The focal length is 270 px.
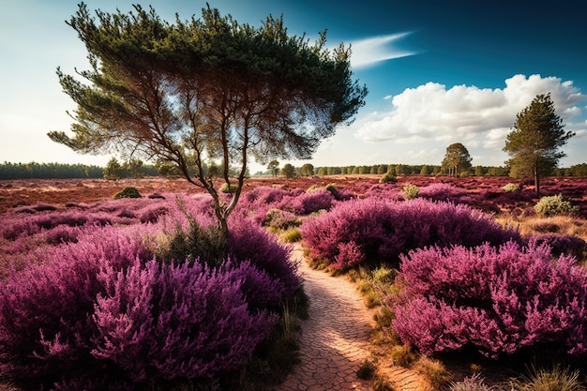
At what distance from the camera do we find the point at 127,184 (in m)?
73.6

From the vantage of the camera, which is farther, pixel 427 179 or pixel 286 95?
pixel 427 179

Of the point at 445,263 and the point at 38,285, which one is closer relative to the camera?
the point at 38,285

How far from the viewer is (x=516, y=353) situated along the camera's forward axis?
336 cm

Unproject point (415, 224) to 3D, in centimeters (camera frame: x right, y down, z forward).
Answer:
(331, 79, 723)

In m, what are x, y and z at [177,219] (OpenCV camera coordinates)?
(-2.52, 0.53, 5.80)

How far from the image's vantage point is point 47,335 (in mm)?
2705

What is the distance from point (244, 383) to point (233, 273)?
1.46m

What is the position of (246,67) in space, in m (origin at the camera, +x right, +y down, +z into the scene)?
(-0.89, -2.40, 5.03)

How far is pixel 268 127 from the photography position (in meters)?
6.58

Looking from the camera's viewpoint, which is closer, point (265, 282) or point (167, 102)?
point (265, 282)

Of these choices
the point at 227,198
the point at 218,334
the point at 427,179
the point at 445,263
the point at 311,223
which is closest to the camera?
the point at 218,334

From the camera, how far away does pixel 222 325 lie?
2.87 metres

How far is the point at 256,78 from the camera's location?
527 centimetres

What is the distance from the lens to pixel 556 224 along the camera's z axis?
1123cm

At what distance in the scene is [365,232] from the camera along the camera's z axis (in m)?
7.38

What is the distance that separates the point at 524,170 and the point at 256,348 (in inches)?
1384

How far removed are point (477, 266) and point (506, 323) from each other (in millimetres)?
941

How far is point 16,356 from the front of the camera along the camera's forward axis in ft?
8.54

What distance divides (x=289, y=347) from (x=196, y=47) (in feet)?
17.2

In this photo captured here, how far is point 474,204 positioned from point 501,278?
55.2 feet

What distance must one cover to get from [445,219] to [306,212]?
1063 cm

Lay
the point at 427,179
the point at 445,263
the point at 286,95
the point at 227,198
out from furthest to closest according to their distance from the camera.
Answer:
the point at 427,179 → the point at 227,198 → the point at 286,95 → the point at 445,263
